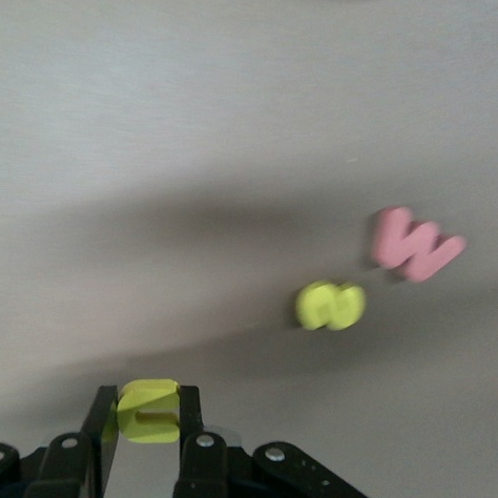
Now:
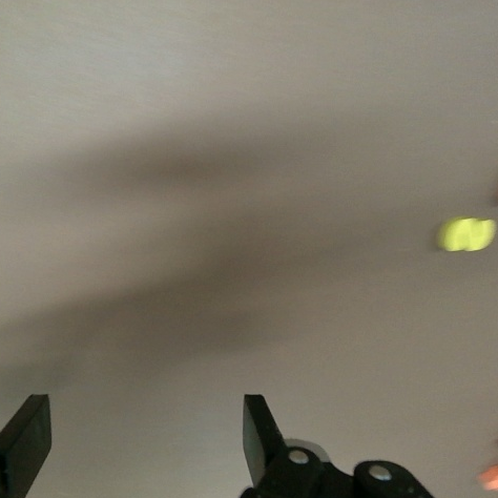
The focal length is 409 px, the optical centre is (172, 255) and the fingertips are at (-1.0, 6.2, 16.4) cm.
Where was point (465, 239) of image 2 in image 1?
[326, 312]
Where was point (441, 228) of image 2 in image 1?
[299, 296]
